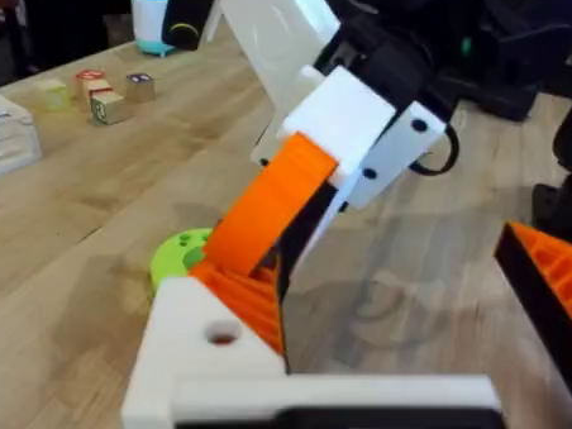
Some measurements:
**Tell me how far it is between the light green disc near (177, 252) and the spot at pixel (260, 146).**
It comes to 159 mm.

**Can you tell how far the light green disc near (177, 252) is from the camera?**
380 mm or so.

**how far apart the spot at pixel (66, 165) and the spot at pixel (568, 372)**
Around 498 mm.

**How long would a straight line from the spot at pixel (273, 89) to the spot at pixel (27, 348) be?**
~242 mm

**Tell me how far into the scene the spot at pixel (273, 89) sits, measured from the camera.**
263 mm, roughly.

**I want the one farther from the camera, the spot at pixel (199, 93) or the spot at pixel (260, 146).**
I think the spot at pixel (199, 93).

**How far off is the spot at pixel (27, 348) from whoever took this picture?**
315 mm, roughly.

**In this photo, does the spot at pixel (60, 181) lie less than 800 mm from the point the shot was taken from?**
Yes.

